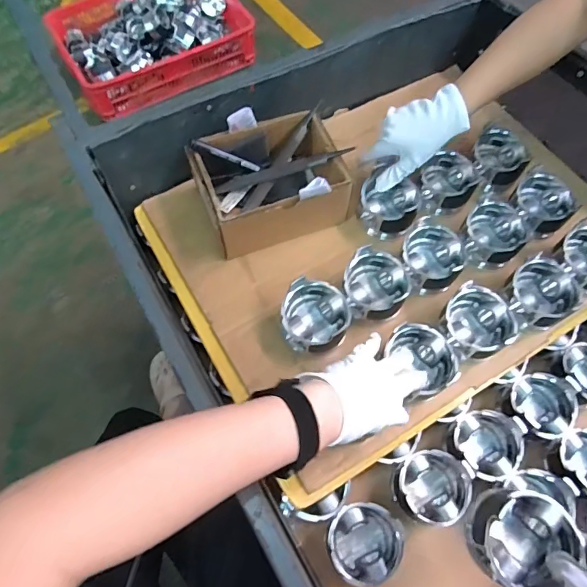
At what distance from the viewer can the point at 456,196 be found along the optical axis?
2.113ft

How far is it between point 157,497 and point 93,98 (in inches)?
58.76

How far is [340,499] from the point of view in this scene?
546 millimetres

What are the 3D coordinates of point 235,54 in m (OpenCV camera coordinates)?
(-0.209, -0.853, 1.582)

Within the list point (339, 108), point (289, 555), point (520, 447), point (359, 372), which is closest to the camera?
point (289, 555)

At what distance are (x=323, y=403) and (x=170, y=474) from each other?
145 millimetres

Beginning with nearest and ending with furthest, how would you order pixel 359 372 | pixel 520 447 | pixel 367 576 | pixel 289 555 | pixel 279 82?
pixel 289 555 → pixel 359 372 → pixel 367 576 → pixel 520 447 → pixel 279 82

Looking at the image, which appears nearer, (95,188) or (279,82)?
(95,188)

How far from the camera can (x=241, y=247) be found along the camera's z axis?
0.651 m

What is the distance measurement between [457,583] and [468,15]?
87.3cm

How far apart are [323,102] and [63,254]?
0.891 metres

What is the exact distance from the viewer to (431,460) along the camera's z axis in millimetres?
598

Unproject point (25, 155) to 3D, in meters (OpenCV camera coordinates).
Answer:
(-0.847, -0.439, 1.402)

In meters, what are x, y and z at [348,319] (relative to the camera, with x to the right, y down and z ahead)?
(0.069, 0.033, 0.554)

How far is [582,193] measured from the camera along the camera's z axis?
720 millimetres

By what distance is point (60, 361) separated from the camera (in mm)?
1175

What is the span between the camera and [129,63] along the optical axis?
1495 millimetres

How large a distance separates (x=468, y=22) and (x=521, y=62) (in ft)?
0.827

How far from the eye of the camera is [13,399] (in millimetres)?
1124

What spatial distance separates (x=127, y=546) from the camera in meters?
0.235

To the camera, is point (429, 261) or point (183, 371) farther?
point (429, 261)

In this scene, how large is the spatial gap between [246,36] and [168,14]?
0.878ft

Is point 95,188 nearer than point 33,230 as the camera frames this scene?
Yes
